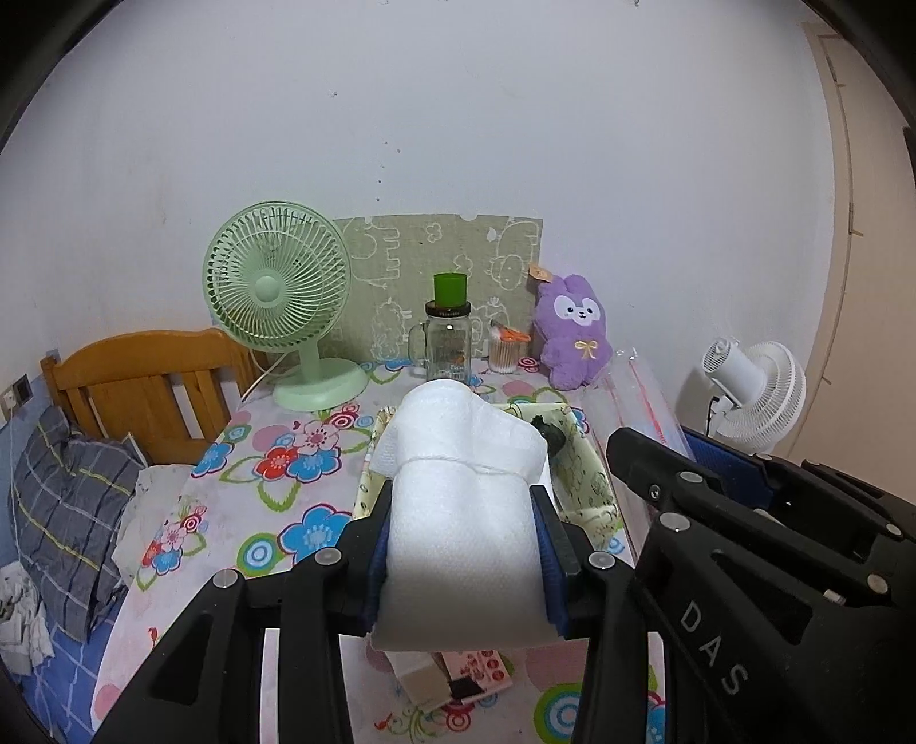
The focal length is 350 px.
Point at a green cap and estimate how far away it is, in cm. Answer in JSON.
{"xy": [450, 288], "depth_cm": 51.0}
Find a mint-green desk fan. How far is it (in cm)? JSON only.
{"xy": [278, 264], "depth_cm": 37.0}
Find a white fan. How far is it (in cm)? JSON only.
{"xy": [761, 380], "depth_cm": 58.5}
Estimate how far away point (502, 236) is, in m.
0.60
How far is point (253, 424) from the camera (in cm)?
48.5
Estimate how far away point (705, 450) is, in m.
0.11
